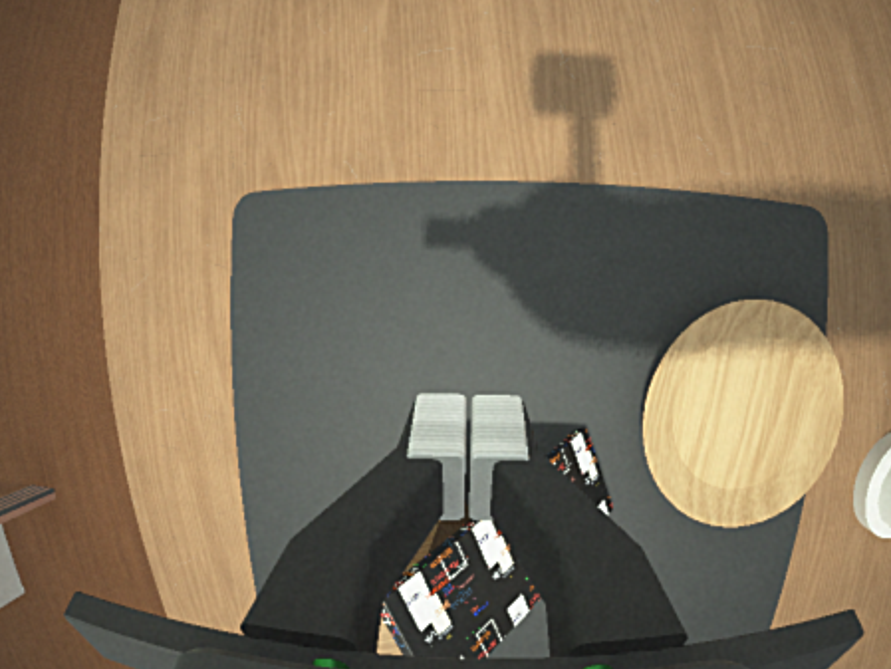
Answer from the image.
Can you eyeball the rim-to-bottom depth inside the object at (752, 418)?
0.013 m
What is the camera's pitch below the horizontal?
81 degrees
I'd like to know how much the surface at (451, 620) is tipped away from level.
55 degrees
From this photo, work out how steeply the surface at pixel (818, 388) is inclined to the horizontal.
28 degrees
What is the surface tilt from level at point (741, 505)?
29 degrees
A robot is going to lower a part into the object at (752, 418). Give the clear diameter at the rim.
0.158 m
